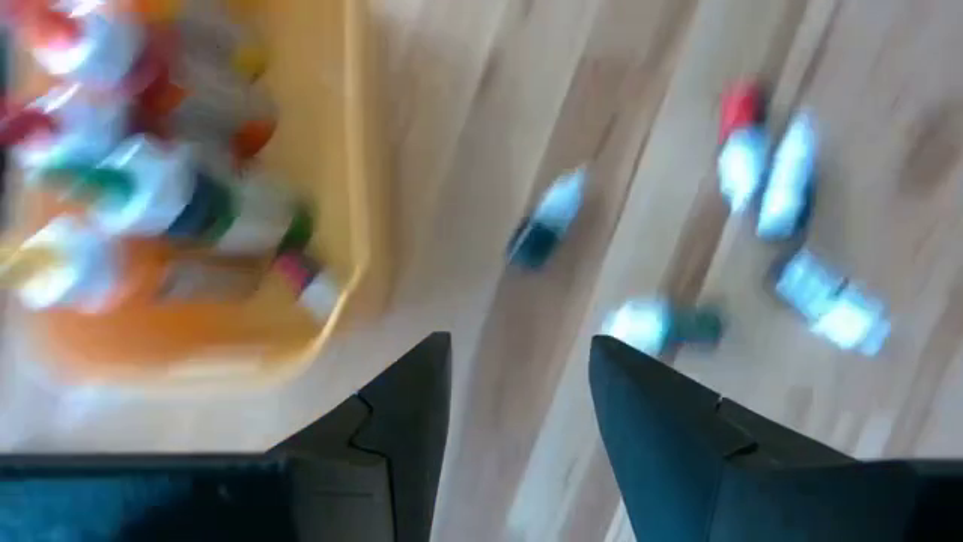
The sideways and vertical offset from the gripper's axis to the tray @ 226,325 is 141 mm left and 51 mm down.
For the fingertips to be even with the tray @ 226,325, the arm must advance 124 mm.
